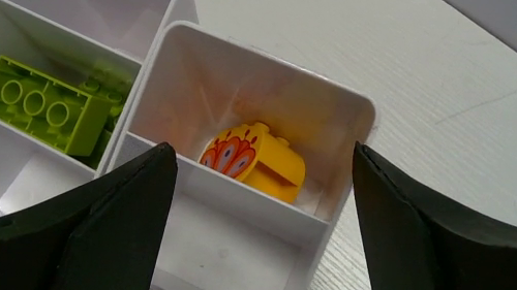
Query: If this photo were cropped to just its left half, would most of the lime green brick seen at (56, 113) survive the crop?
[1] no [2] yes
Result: [2] yes
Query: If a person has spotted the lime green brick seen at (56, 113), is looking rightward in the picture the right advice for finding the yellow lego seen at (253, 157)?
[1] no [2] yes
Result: [2] yes
